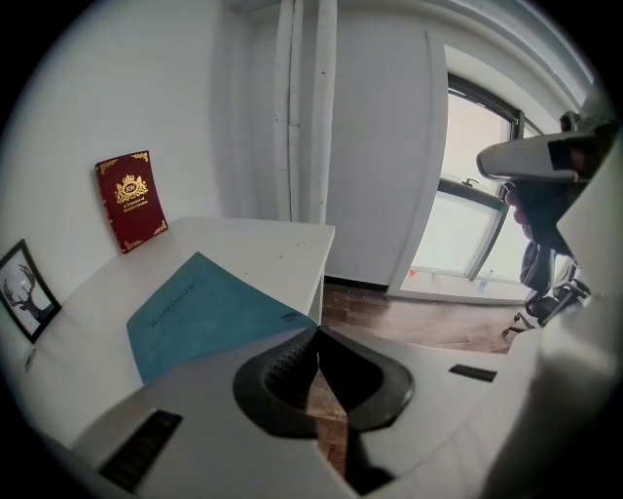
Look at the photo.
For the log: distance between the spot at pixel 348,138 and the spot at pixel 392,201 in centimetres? 41.8 cm
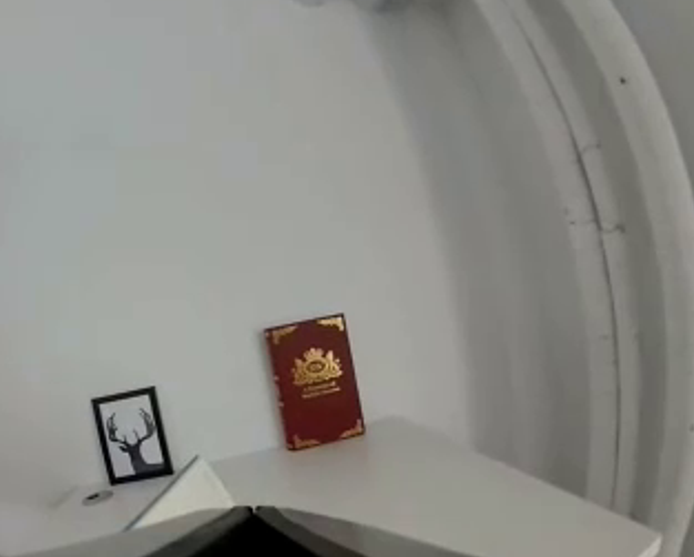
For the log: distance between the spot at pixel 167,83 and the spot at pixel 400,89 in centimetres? 62.5 cm
